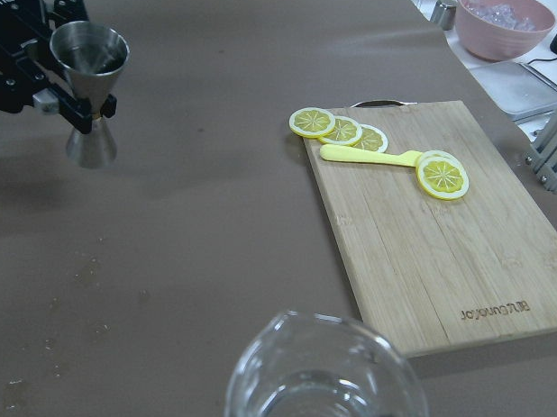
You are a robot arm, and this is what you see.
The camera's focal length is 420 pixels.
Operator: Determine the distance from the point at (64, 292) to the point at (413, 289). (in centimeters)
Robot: about 32.2 cm
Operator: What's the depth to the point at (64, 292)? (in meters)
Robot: about 0.380 m
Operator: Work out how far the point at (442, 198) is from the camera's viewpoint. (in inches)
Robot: about 18.2 in
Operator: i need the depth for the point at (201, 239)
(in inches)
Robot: about 16.9 in
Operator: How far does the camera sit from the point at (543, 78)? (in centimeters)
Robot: about 80.5 cm
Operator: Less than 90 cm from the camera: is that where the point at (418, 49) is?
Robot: yes
